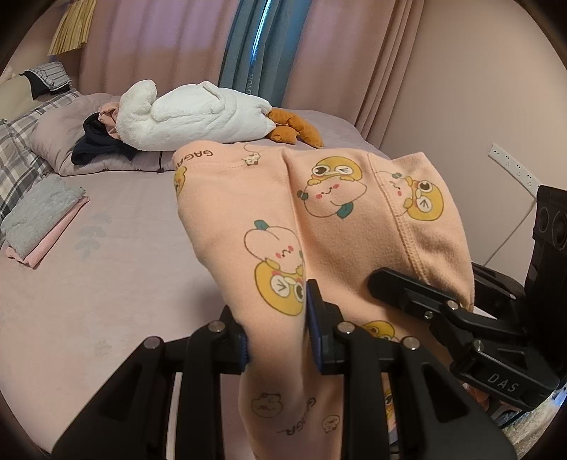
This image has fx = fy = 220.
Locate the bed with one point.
(106, 276)
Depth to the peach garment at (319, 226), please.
~12.2cm
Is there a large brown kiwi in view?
No
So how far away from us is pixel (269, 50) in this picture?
~91.0cm
